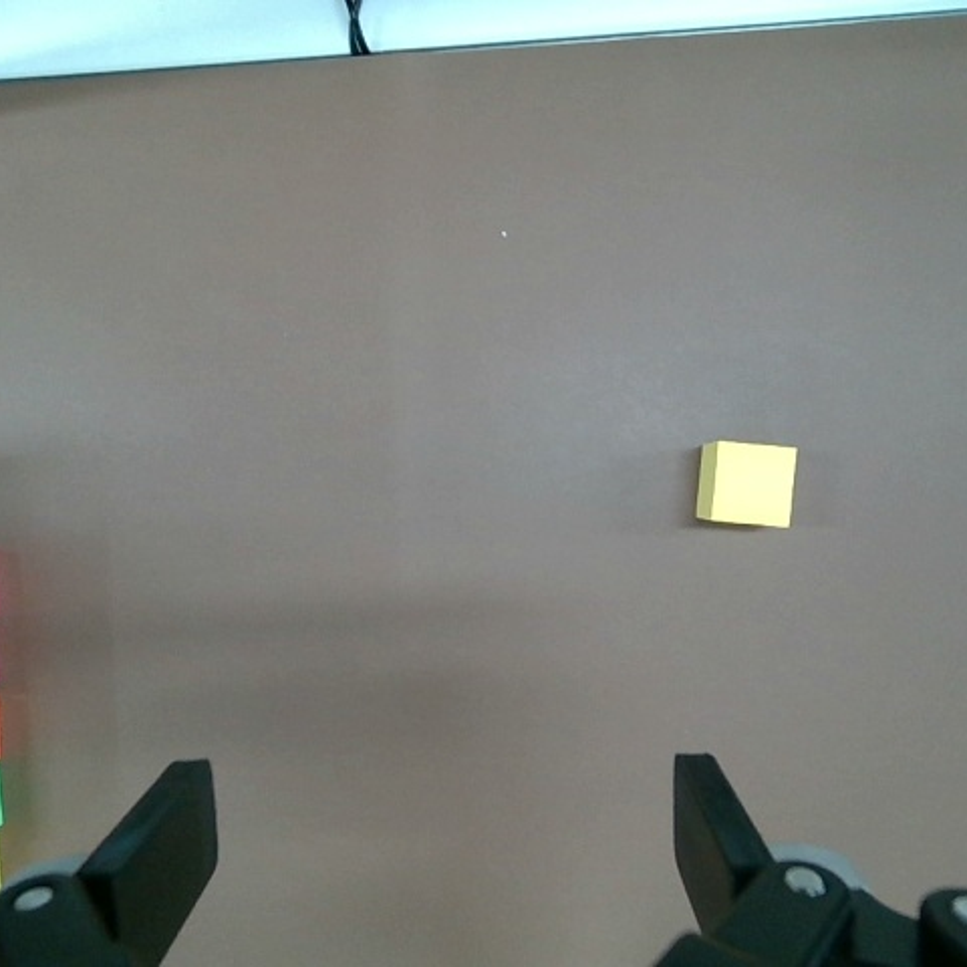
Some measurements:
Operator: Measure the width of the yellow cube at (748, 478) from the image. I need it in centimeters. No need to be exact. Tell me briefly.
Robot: 7 cm, roughly.
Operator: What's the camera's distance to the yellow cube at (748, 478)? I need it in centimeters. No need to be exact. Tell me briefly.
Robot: It's about 60 cm away.
